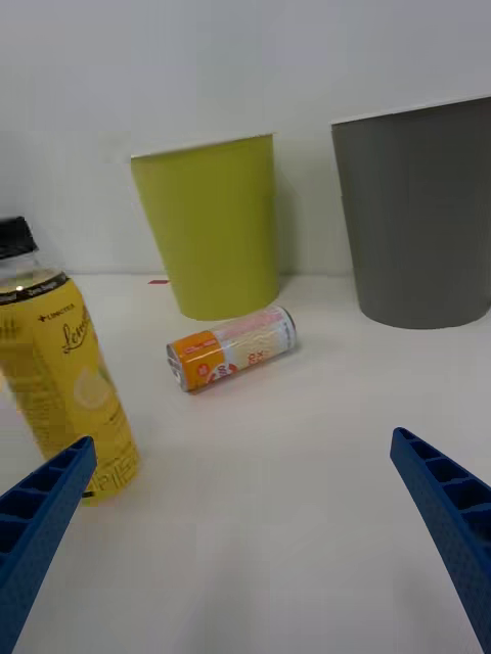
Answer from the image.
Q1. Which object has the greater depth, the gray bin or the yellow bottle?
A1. The gray bin

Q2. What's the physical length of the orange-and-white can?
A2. 5.3 inches

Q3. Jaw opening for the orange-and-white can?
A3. 2.1 inches

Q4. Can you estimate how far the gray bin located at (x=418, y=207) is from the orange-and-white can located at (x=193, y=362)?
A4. 10.5 inches

